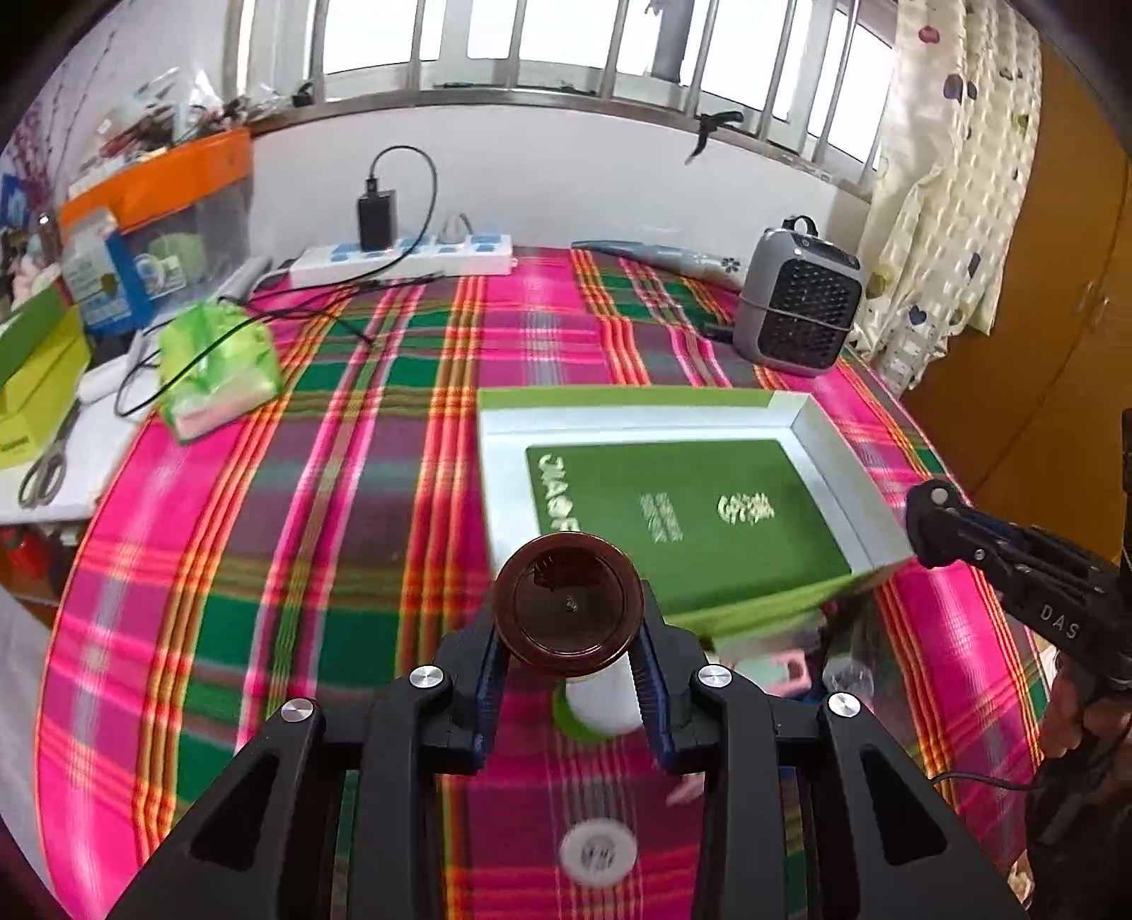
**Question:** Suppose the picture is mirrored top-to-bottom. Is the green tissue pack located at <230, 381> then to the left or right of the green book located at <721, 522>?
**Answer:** Left.

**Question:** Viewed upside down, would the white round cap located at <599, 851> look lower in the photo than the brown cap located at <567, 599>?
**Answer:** No.

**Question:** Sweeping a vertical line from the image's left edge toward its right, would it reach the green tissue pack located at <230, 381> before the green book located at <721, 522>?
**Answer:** Yes.

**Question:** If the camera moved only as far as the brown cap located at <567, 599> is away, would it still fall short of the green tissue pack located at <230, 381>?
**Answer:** Yes.

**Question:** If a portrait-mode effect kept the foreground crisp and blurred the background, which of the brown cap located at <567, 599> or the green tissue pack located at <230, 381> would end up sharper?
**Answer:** The brown cap.

